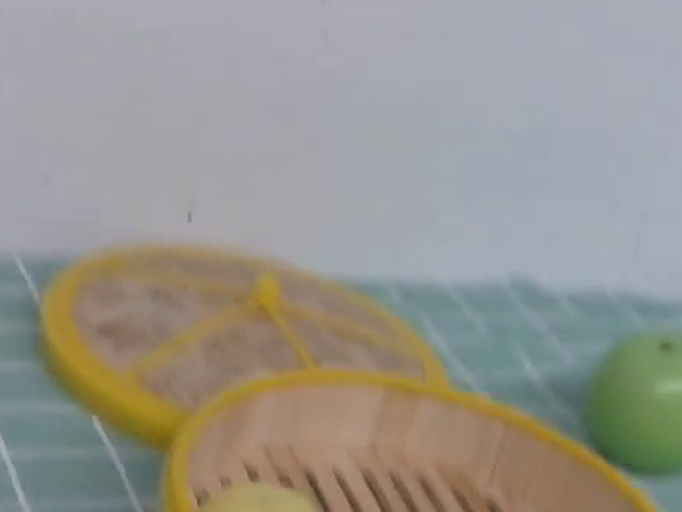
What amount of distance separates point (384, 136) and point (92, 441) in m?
0.31

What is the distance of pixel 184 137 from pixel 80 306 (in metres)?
0.14

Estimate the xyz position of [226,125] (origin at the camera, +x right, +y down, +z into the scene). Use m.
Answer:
(-0.067, -0.076, 0.812)

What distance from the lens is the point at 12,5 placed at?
2.405ft

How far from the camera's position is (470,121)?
0.88 metres

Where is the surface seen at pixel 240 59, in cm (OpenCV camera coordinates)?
(-5.7, -11.2, 79.7)

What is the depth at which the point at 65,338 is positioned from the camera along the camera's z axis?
2.211 ft

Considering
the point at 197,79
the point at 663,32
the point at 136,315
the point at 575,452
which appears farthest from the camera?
the point at 663,32

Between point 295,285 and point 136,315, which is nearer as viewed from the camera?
point 136,315

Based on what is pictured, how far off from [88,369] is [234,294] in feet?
0.39

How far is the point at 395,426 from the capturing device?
63.3cm

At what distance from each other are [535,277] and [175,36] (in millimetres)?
329

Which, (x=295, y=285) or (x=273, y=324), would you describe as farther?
(x=295, y=285)

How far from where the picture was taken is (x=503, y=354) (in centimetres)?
85.4

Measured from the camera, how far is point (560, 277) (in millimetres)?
976

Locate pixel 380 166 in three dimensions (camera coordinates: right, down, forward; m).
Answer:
(0.025, -0.057, 0.870)

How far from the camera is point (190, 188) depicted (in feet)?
2.70

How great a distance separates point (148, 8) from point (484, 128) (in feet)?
0.79

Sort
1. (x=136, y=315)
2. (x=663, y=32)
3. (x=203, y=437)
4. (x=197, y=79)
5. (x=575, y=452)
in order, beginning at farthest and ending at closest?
(x=663, y=32)
(x=197, y=79)
(x=136, y=315)
(x=575, y=452)
(x=203, y=437)

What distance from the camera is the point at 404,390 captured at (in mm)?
628

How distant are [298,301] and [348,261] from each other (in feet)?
0.42

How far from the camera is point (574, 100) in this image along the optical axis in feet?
2.98

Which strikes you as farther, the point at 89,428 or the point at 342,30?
the point at 342,30
